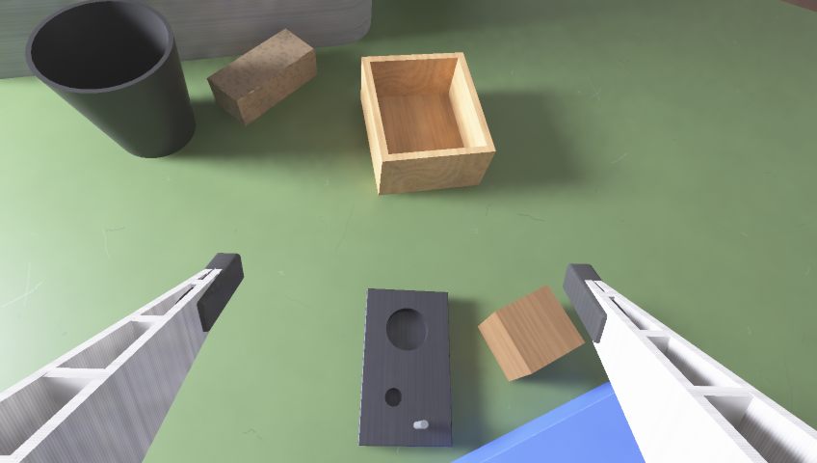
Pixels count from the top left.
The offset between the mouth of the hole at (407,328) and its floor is 9 mm.
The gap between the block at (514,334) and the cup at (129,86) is 257 mm.
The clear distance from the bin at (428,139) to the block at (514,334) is 103 mm.
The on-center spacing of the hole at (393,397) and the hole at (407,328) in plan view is 43 mm.
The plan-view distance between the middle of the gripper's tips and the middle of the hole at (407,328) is 22 mm.
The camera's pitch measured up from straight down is 26 deg.
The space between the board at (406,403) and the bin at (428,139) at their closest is 81 mm.
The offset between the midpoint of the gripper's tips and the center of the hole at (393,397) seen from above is 30 mm.
